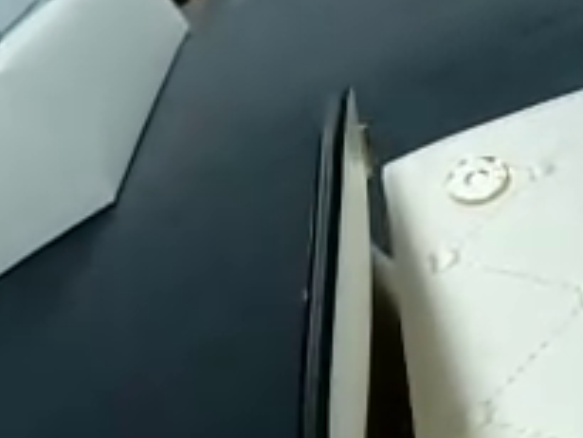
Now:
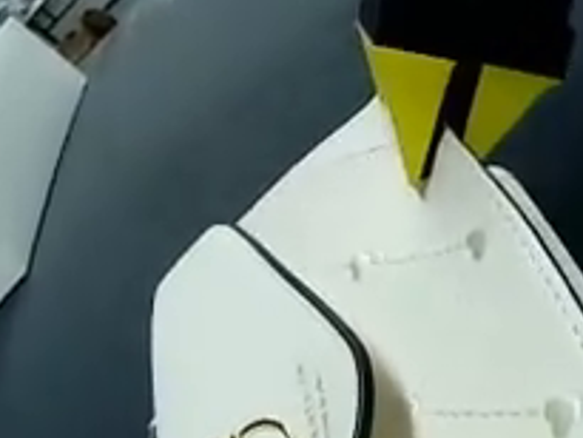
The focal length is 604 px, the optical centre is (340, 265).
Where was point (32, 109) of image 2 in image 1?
[138, 38]
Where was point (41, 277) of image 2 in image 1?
[131, 209]
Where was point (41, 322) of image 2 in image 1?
[131, 252]
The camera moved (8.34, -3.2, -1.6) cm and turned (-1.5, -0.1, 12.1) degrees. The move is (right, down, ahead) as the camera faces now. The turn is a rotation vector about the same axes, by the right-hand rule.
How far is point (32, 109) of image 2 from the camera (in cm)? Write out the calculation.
Match in image 1: (138, 38)
Lens distortion: too large to triangulate
Depth by eye ~ 61.6 cm
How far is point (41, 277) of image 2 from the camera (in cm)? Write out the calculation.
Match in image 1: (131, 209)
Lens distortion: too large to triangulate
Depth by eye ~ 46.5 cm
